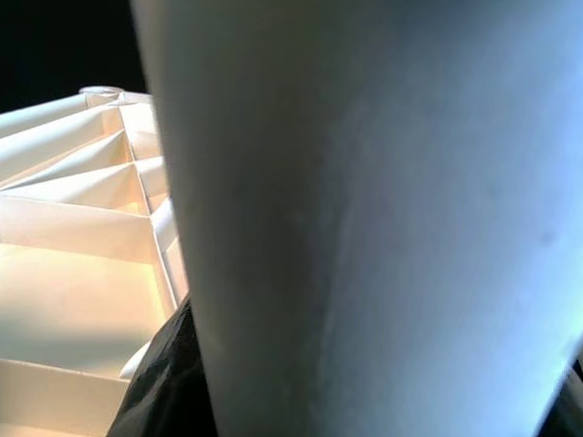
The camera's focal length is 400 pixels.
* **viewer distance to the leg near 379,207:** 4.6cm
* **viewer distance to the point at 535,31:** 4.0cm
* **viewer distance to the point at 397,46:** 4.1cm
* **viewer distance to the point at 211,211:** 5.3cm
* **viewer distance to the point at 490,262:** 4.8cm
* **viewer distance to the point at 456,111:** 4.2cm
